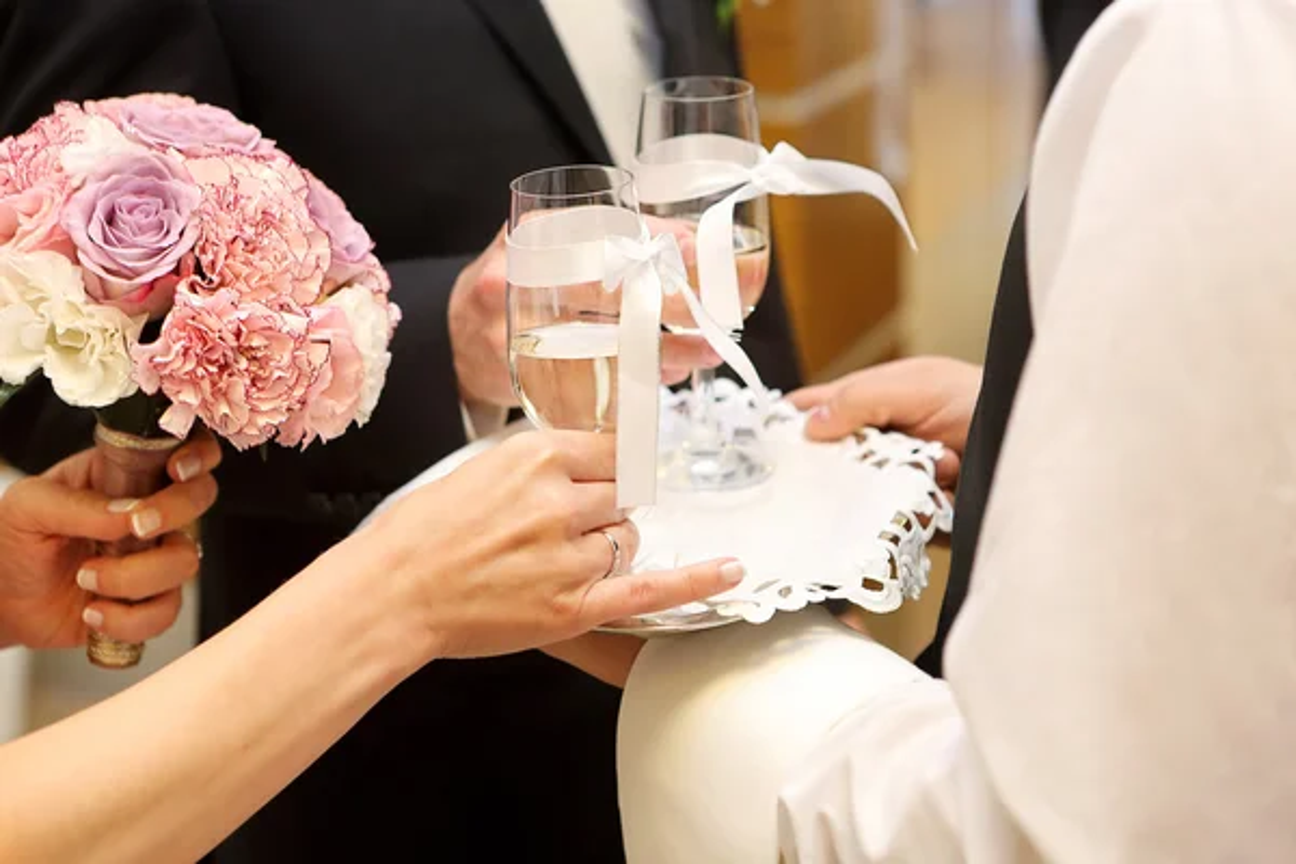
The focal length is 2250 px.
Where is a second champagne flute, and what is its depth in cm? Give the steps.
Location: (698, 139)
Endpoints: (703, 78), (720, 489)
Size in the image = sqrt((720 - 703)^2 + (489 - 78)^2) = 411 px
True size ≈ 21.5 cm
Distance from the camera = focal length * true size / size in the image = 2250 * 21.5 / 411 = 117.7 cm
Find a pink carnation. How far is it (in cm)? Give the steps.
Location: (232, 366)
Endpoints: (137, 366), (327, 361)
Size in the image = sqrt((327 - 137)^2 + (366 - 361)^2) = 190 px
True size ≈ 8.5 cm
Distance from the camera = focal length * true size / size in the image = 2250 * 8.5 / 190 = 100.7 cm
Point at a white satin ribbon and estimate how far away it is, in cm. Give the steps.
Location: (640, 316)
Endpoints: (579, 208), (655, 502)
Size in the image = sqrt((655 - 579)^2 + (502 - 208)^2) = 304 px
True size ≈ 13.7 cm
Distance from the camera = focal length * true size / size in the image = 2250 * 13.7 / 304 = 101.4 cm
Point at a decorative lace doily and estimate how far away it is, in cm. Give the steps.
Location: (802, 517)
Endpoints: (636, 515), (951, 519)
Size in the image = sqrt((951 - 636)^2 + (519 - 515)^2) = 315 px
True size ≈ 15.6 cm
Distance from the camera = focal length * true size / size in the image = 2250 * 15.6 / 315 = 111.4 cm
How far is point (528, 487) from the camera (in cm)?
101.1
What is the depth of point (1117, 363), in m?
0.812
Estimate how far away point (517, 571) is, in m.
1.004
